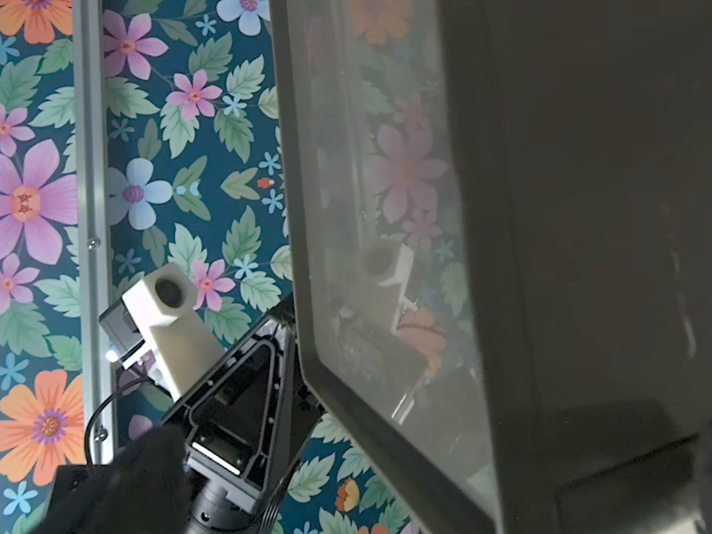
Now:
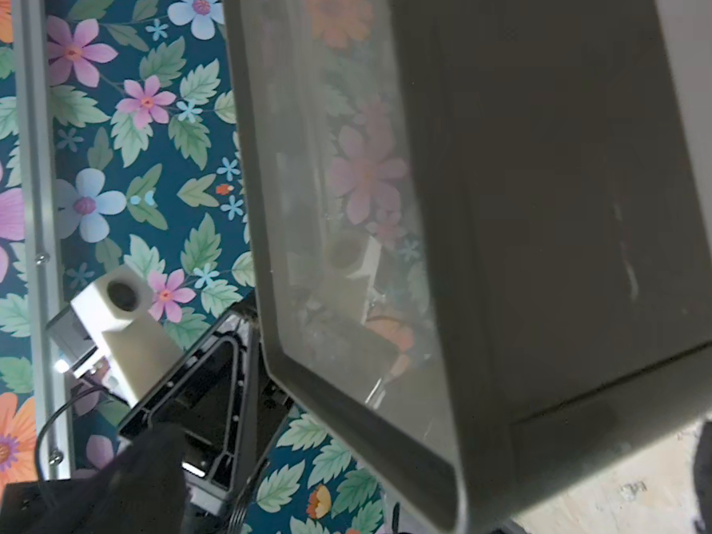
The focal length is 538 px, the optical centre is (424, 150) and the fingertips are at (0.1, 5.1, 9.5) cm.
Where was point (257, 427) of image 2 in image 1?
[291, 430]
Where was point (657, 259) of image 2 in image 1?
out of view
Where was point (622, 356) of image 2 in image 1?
[677, 418]
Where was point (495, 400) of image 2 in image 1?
[536, 428]
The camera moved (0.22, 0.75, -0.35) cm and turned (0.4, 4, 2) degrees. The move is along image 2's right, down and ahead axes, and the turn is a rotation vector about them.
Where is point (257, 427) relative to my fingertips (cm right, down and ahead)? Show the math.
Same point in image 1: (291, 430)
Lens distortion: small
With the camera's turn undone = (291, 430) rotated by (-0.4, -4, -2) degrees = (260, 446)
Parallax in y = 446 - 427 = 19 px
Pixels from centre = 446 - 150 = 296 px
Depth = (focal length * move down - pixels from centre * move ahead) / parallax = (538 * 0.75 - 296 * (-0.35)) / 19 = (403.5 - (-103.6)) / 19 = 507.1 / 19 = 26.7 cm
Right of the camera ≈ -8.3 cm
Down from the camera ≈ 12.9 cm
Offset = (right, down, depth) - fingertips = (-8.3, 12.9, 26.7) - (0.1, 5.1, 9.5) = (-8.4, 7.8, 17.2) cm
Would closing now pinch that exact spot? no
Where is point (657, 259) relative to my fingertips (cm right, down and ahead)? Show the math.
Same point in image 1: out of view, so can't triangulate
Depth by eye ≈ 11.4 cm
Right of the camera = (x - centre x) * depth / focal length = (657 - 424) * 11.4 / 538 = 4.9 cm
Down from the camera = (y - centre y) * depth / focal length = (259 - 150) * 11.4 / 538 = 2.3 cm
Offset = (right, down, depth) - fingertips = (4.9, 2.3, 11.4) - (0.1, 5.1, 9.5) = (4.8, -2.8, 1.9) cm
Would closing now pinch that exact spot? no
